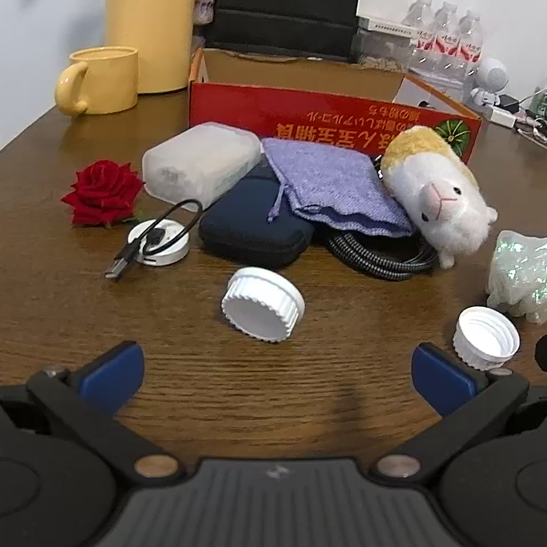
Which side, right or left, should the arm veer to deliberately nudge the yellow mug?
Left
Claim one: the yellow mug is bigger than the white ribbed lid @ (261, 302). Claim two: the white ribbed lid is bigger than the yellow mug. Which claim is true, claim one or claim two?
Claim one
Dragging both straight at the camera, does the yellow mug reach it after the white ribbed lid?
Yes
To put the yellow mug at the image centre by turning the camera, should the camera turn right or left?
Left
